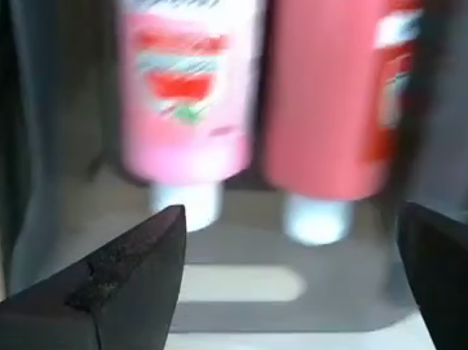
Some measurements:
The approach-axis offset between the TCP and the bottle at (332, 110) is 4 cm.
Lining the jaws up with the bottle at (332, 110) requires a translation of 2 cm to the right and 2 cm up.
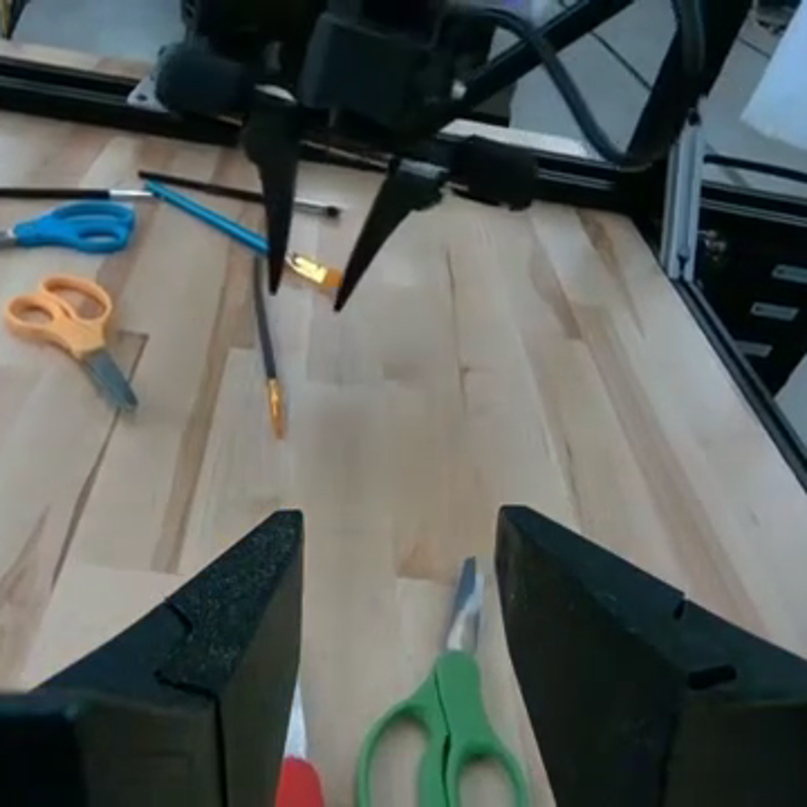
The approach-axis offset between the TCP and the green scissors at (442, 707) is 11 cm.
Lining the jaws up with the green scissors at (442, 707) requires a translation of 3 cm to the right and 13 cm down.
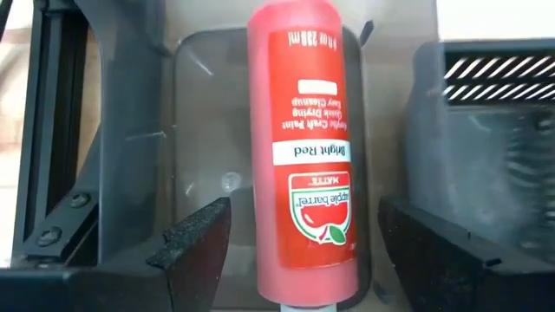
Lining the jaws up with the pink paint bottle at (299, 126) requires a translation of 0 cm to the left and 3 cm up.
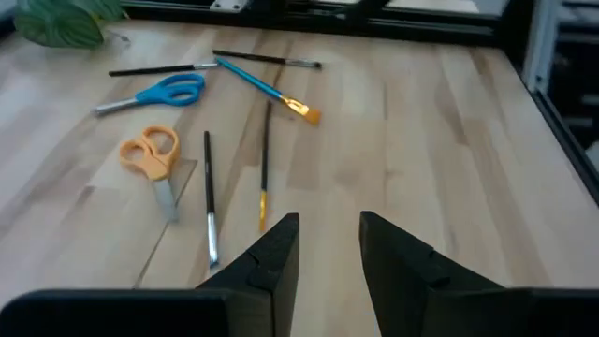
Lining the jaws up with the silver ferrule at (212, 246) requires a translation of 8 cm to the left and 8 cm down.
